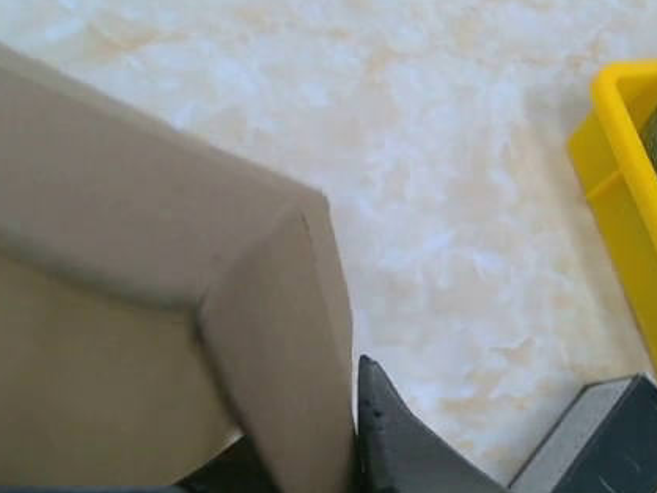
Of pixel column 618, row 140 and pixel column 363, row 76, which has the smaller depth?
pixel column 618, row 140

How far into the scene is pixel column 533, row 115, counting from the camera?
approx. 0.413 metres

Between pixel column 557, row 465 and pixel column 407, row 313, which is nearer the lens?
pixel column 557, row 465

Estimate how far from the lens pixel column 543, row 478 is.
approx. 0.286 metres

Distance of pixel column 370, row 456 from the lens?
approx. 0.092 metres

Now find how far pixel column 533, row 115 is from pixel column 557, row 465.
approx. 0.234 metres

